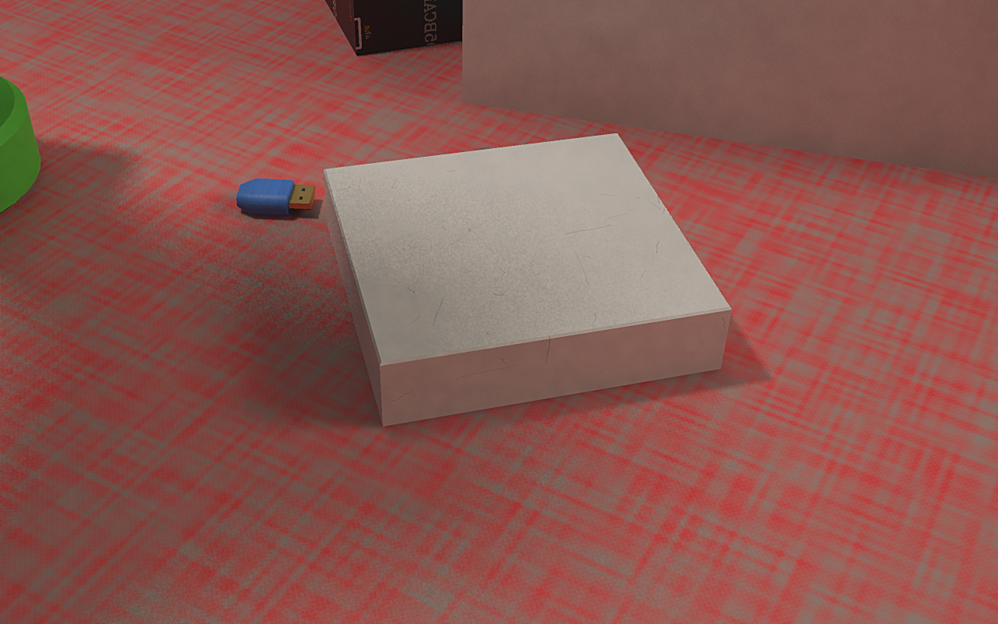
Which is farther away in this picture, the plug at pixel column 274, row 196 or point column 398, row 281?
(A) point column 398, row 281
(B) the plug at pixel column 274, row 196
(B)

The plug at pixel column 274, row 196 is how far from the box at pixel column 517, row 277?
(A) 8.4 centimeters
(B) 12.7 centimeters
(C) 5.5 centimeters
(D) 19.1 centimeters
(B)

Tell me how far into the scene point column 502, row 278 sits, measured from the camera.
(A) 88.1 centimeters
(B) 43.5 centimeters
(B)

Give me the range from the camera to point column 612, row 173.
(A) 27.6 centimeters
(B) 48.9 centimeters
(B)

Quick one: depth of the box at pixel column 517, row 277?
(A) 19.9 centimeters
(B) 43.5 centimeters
(B)

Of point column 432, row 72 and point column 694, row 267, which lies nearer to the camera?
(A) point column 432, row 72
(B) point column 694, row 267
(B)

